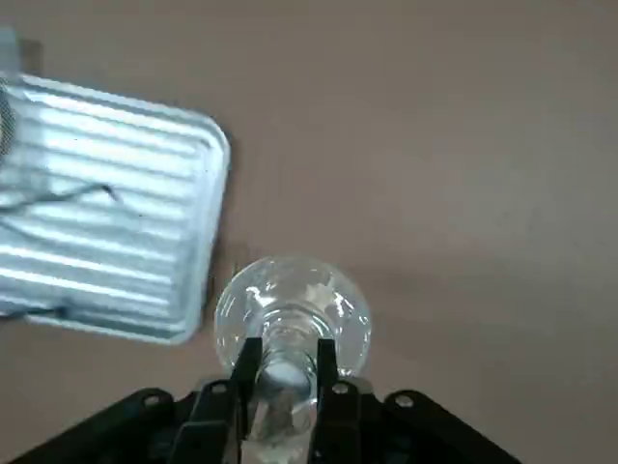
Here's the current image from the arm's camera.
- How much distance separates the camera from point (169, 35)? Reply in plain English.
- Maybe 12.0 in.
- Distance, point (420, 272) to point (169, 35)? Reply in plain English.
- Best guess: 11.7 in.
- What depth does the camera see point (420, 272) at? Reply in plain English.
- The camera is 13.5 in from point (420, 272).
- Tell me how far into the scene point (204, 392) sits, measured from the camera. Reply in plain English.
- Estimated at 4.2 in.
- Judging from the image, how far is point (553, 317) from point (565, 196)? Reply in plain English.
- Best guess: 4.5 in.
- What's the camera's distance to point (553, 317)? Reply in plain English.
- It's roughly 14.0 in from the lens.
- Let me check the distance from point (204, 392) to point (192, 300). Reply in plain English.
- Close to 9.0 in.
